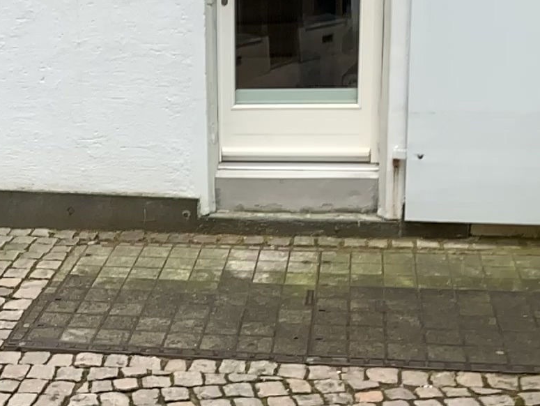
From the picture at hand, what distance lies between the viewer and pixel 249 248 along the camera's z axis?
4.84 metres

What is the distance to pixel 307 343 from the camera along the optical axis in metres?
3.96

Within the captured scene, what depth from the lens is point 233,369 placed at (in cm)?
376

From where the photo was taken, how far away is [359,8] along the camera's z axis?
5.00 metres

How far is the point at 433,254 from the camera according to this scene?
478cm

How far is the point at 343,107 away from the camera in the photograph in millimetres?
5080

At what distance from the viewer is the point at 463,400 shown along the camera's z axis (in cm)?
353
